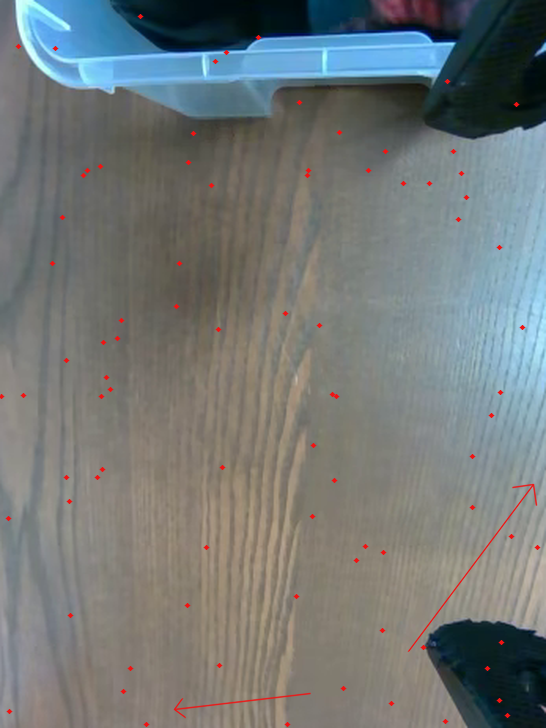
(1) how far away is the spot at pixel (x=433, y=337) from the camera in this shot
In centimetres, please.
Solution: It's 35.0 cm away.
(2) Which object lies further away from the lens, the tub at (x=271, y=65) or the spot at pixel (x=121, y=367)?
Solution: The farther one is the spot at pixel (x=121, y=367).
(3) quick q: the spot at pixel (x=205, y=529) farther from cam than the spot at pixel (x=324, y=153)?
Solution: yes
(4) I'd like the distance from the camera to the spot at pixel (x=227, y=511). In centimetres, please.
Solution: It's 41.0 cm away.
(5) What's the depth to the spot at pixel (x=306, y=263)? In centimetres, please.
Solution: About 35.9 cm.
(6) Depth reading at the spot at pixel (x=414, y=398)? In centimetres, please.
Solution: Around 36.1 cm.
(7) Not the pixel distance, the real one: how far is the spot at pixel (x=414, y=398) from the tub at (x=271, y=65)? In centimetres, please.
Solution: 23.1 cm
